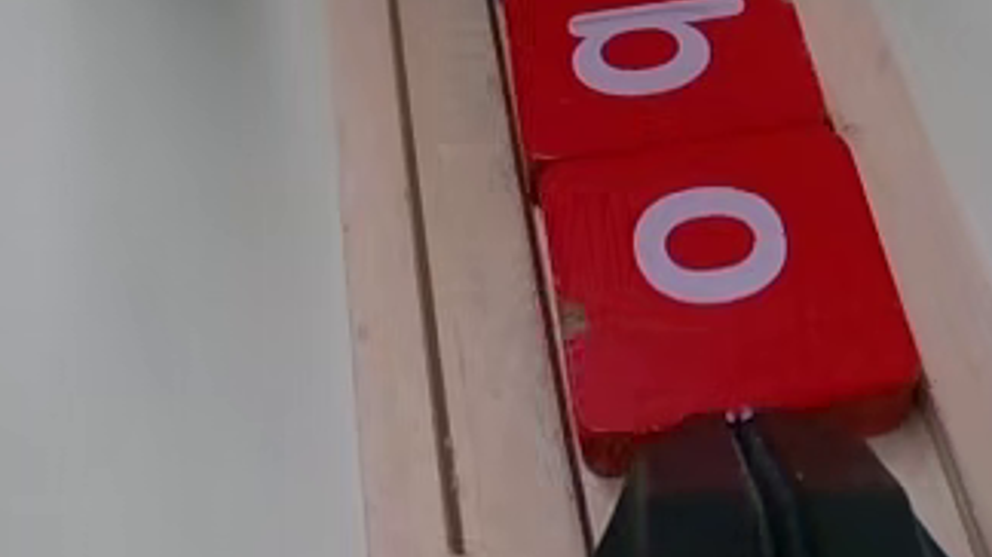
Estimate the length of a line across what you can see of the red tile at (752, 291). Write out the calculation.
Actual size ≈ 3.1 cm
Edges: (560, 322), (890, 269)
Size in the image = √((890 − 560)² + (322 − 269)²) = 334 px
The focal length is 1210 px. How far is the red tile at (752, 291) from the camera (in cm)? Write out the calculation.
Depth = focal length × actual size ÷ size in the image = 1210 × 3.1 ÷ 334 = 11.2 cm
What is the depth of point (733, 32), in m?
0.13
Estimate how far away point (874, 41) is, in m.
0.14
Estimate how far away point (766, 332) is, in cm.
10.6
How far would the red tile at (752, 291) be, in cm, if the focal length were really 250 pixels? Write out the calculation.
Depth = focal length × actual size ÷ size in the image = 250 × 3.1 ÷ 334 = 2.3 cm
